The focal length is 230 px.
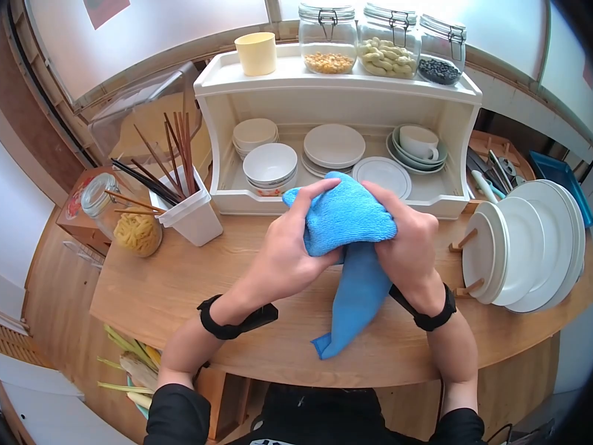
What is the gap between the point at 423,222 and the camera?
19.7cm

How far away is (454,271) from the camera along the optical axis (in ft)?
1.301

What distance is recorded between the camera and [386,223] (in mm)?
207

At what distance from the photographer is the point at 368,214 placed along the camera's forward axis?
0.210m

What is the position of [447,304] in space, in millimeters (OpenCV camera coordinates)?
(184, 98, 217)

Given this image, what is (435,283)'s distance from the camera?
0.730ft

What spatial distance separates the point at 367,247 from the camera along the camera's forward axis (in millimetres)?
272

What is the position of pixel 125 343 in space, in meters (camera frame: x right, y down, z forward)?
(-0.528, 0.389, 0.487)

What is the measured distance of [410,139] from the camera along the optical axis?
18.80 inches

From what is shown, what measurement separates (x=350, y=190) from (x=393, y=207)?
4.9cm

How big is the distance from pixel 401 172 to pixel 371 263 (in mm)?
297

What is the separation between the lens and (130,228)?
0.400 meters

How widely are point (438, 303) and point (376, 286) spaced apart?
9.2cm

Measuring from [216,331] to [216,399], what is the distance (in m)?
0.546

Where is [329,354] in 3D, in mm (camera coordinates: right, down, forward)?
(57, 210, 318)

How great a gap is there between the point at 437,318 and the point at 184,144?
47.8 centimetres

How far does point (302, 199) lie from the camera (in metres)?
0.232
